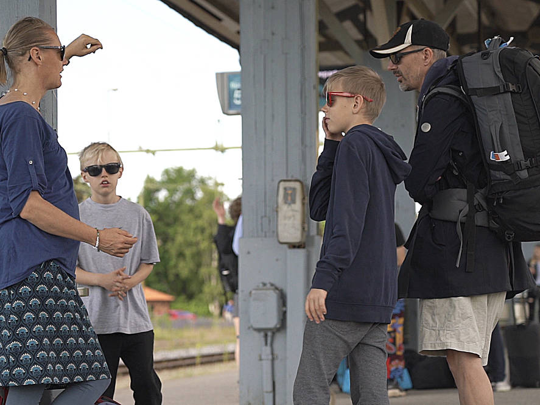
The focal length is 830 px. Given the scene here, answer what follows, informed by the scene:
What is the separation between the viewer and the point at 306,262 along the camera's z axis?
203 inches

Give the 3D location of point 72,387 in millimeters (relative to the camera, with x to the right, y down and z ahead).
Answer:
(-635, 596, 2674)

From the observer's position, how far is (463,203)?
9.89ft

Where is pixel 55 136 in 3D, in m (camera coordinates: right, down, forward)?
(-0.72, -0.22, 2.78)

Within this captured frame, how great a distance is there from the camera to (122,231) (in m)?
2.74

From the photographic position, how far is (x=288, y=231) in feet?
16.6

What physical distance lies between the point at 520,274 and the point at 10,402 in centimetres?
187

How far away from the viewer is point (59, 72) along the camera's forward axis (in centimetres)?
287

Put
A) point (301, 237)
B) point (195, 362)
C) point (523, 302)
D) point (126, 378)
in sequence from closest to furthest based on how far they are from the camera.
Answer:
point (301, 237) → point (523, 302) → point (126, 378) → point (195, 362)

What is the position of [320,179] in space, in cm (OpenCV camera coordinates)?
(19, -8, 305)

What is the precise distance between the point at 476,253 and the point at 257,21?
283 centimetres

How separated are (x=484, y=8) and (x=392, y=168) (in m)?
10.8

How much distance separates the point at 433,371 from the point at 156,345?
45.4 feet

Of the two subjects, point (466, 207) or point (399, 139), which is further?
point (399, 139)

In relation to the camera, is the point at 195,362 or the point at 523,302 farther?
the point at 195,362

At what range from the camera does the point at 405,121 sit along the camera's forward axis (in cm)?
926

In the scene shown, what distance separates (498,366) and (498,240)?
4535mm

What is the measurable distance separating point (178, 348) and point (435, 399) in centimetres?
1330

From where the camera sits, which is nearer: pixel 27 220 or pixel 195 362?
pixel 27 220

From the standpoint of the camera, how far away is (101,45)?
3190 mm

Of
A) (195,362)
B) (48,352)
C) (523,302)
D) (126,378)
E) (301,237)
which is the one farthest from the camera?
(195,362)

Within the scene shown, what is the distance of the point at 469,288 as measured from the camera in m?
2.98

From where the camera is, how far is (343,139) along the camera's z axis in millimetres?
2932
